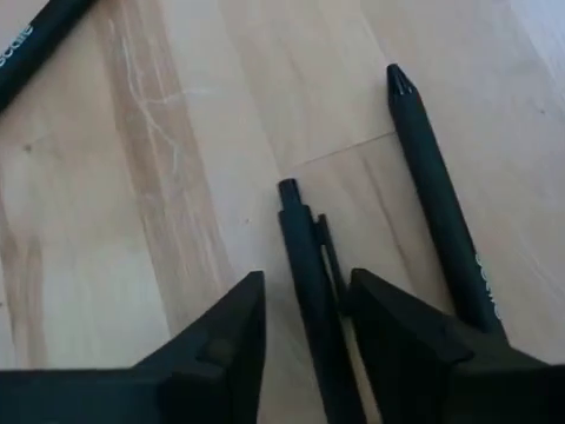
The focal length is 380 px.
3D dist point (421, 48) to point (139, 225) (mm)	116
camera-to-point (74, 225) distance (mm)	126
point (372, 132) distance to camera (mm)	130
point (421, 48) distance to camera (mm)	137
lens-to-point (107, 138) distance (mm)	134
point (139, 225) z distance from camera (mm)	125
